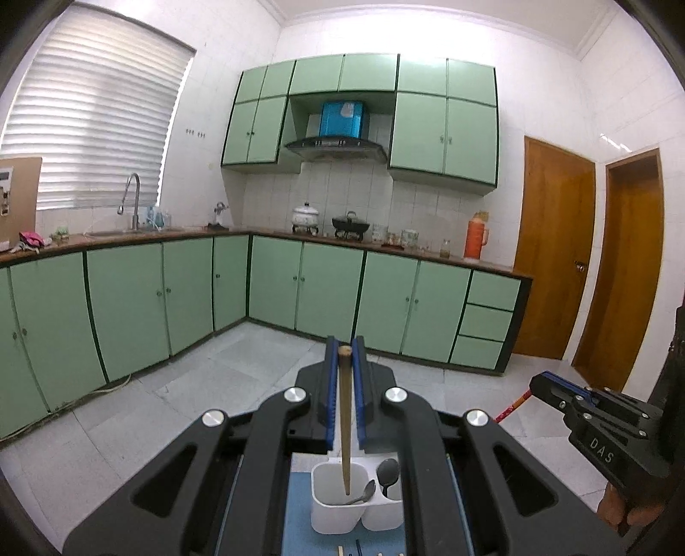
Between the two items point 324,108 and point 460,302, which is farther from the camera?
point 324,108

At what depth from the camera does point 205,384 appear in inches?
48.80

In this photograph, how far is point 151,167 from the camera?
4.641ft

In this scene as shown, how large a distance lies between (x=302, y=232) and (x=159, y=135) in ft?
4.793

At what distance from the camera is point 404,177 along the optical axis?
6.372 ft

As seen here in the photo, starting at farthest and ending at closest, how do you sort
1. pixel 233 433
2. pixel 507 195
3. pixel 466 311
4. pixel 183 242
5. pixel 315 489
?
pixel 507 195 > pixel 466 311 > pixel 183 242 > pixel 315 489 > pixel 233 433

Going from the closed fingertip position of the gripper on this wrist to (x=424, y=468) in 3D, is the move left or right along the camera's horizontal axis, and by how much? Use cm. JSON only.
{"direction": "right", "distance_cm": 1.9}

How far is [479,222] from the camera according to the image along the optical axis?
1594 mm

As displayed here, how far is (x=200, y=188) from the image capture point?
1.959 m

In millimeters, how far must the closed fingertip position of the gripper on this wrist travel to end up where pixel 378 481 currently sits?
272

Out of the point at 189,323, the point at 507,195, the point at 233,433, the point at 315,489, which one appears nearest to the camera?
the point at 233,433

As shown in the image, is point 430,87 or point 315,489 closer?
point 315,489

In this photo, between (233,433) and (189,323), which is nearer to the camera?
(233,433)

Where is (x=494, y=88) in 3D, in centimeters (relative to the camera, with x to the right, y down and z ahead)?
(113.6, -145.4, 134.1)

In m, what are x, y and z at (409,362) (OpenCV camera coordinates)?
(0.486, 0.600, 1.838)

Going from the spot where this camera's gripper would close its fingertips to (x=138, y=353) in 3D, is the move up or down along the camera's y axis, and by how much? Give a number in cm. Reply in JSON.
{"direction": "down", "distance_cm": 36.9}

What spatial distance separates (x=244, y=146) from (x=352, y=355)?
244.2 centimetres

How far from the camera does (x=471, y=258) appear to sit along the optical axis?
1.659 m

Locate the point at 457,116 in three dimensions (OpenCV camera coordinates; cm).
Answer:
(81.9, -118.6, 149.2)

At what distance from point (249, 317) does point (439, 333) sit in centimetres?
156.4

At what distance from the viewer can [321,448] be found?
0.063 meters

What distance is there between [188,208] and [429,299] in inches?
80.10

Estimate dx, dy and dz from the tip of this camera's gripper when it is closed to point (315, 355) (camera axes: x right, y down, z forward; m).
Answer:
(-0.200, 0.493, 1.677)

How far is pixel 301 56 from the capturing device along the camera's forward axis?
210.7 cm

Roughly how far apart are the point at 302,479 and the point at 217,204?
7.635 ft

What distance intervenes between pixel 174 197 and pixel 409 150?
6.010 ft

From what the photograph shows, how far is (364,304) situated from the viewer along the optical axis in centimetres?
185.2
